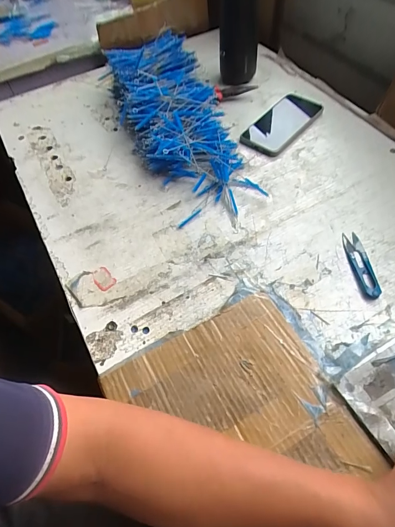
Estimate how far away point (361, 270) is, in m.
0.446
